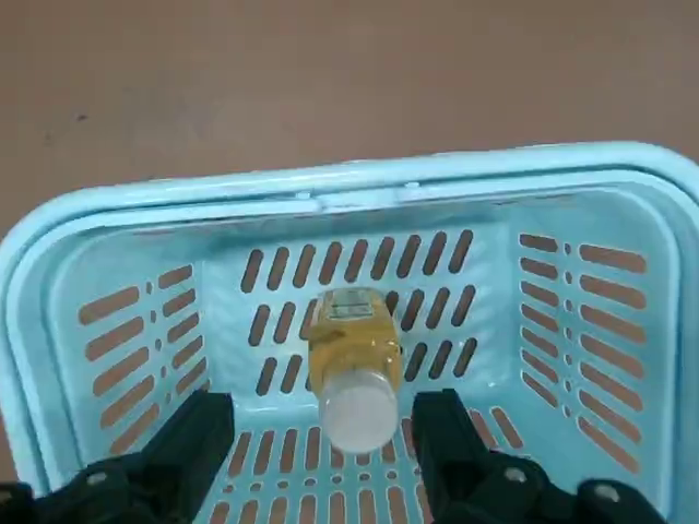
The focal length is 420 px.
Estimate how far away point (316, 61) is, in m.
0.33
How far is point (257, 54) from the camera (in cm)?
32.6
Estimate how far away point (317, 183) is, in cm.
16.8
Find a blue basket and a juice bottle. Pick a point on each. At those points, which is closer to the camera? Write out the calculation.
Blue basket: pixel (328, 197), depth ≈ 17.9 cm
Juice bottle: pixel (352, 360), depth ≈ 23.0 cm
Compare the depths: 17.9 < 23.0
Answer: blue basket
